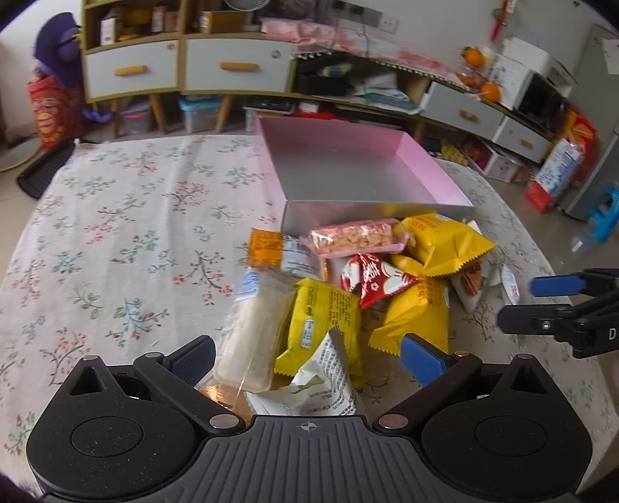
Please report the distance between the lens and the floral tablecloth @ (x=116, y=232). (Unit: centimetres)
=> around 24.3 centimeters
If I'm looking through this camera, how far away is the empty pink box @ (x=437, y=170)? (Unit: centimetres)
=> around 37.0 centimeters
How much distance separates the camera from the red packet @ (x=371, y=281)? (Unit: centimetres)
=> around 22.1 centimeters
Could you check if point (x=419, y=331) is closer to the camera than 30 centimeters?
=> yes
